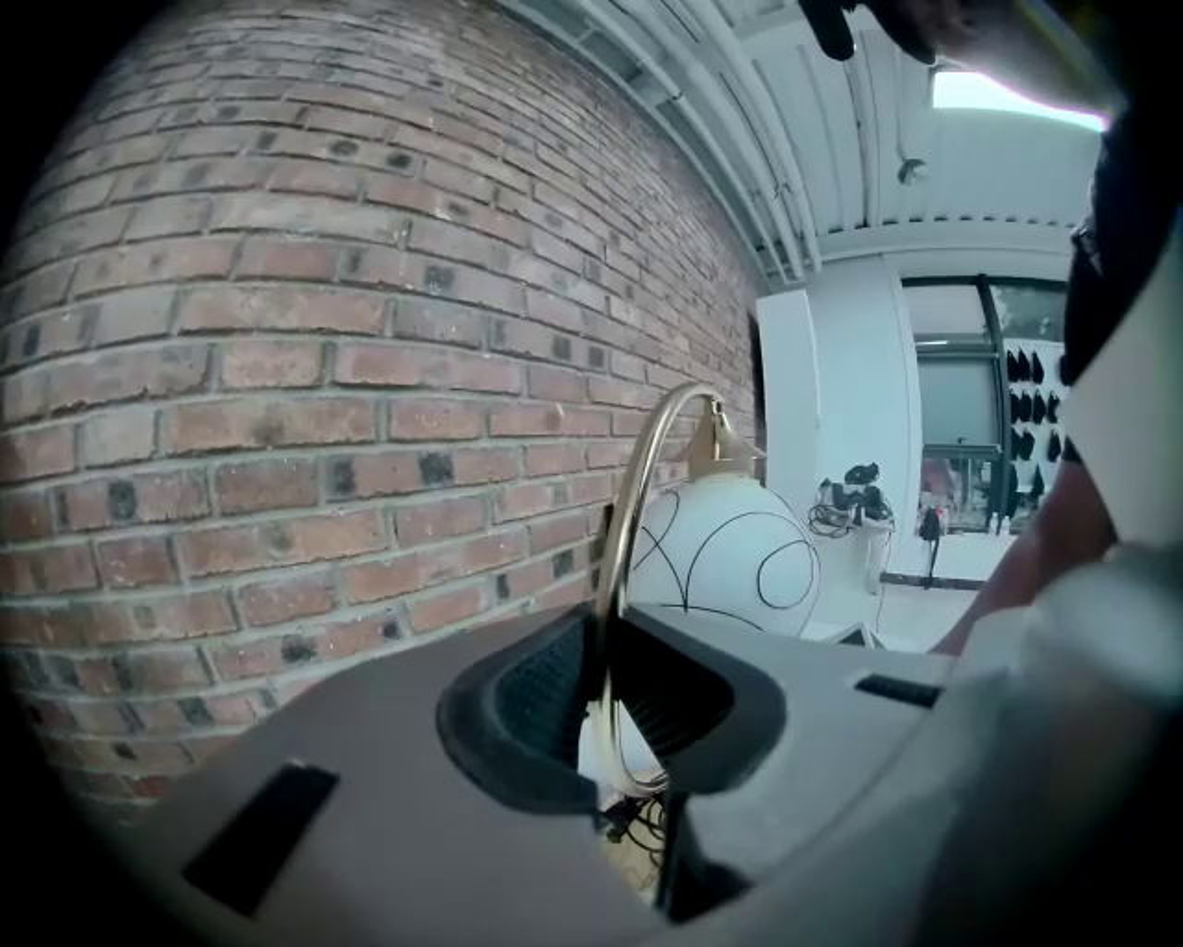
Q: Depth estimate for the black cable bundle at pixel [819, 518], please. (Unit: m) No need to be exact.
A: Somewhere near 1.07 m.
